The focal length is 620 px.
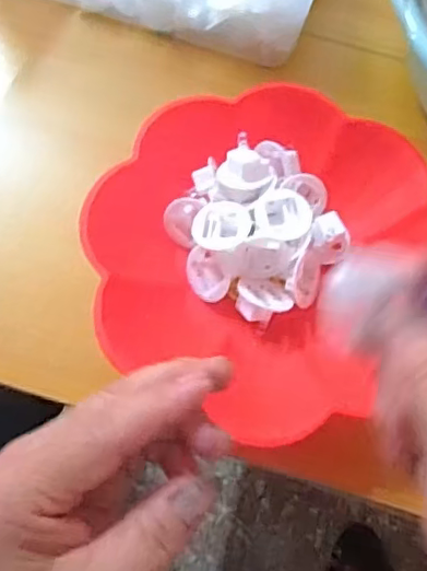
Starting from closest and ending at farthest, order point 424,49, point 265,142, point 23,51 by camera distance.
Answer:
point 424,49 → point 265,142 → point 23,51

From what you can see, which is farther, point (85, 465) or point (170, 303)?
point (170, 303)

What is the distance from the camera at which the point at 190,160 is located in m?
0.37

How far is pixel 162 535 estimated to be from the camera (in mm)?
233

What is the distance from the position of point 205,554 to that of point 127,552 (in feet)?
2.12

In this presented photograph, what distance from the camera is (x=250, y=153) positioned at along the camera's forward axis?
367 millimetres

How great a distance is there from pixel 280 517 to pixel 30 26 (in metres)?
0.67

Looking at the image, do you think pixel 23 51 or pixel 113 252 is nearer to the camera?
pixel 113 252

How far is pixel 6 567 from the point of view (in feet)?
0.72

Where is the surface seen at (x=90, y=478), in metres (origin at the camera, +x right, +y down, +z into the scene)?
(-0.041, 0.063, 0.230)

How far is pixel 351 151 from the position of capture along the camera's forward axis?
1.225ft

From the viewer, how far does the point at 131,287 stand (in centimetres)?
34.9

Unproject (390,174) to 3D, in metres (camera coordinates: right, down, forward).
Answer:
(0.108, -0.068, 0.365)

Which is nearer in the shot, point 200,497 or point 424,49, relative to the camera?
point 200,497

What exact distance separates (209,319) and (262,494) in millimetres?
548

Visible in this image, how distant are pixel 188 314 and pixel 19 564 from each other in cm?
16.7

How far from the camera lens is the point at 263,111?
374mm

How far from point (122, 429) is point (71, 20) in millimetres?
335

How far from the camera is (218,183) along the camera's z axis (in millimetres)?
370

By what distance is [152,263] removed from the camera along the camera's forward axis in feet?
1.20

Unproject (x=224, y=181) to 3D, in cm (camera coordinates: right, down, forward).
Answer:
(0.7, -6.4, 36.8)

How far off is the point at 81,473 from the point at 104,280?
0.396 feet

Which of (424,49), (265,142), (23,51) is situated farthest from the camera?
(23,51)
